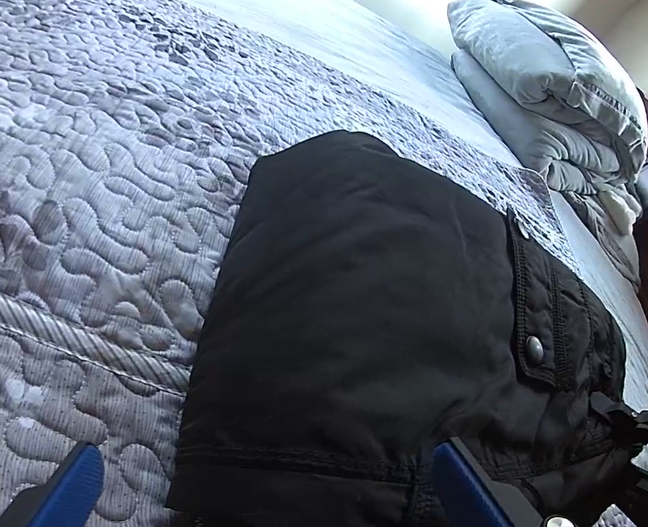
Guess how far the quilted bed at pixel (x=1, y=244) is from the lens. [millimeters]
183 mm

I want to know how far the grey pillow at pixel (x=549, y=90) is from the quilted bed at pixel (x=1, y=244). [millimeters]
1173 mm

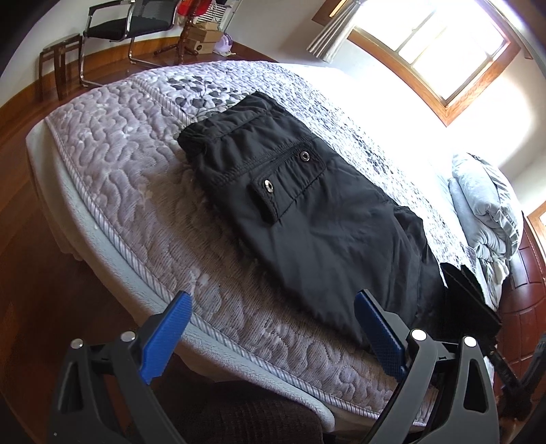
Guess how far the quilted bed at pixel (x=129, y=178) is from the lens. [millimeters]
167 mm

I want to know how far the quilted bed at pixel (x=129, y=178) is from pixel (x=225, y=334). [millimeters]
171 mm

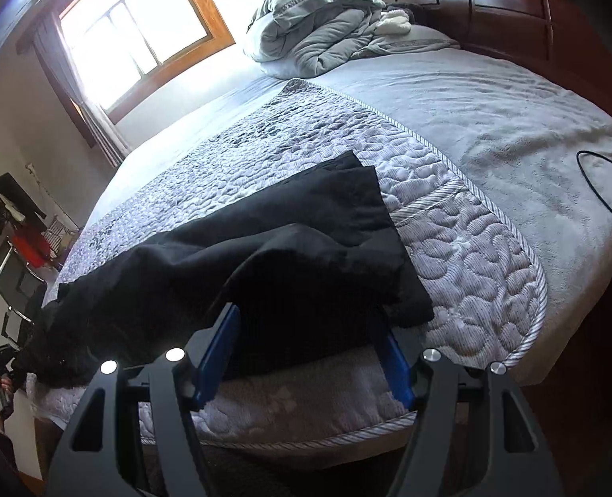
Guess how far the quilt at pixel (x=462, y=232) is from the lens. [millimeters]
185 mm

I want to know how far the quilt at pixel (x=462, y=232) is from pixel (x=191, y=288). [millimeters]
230 mm

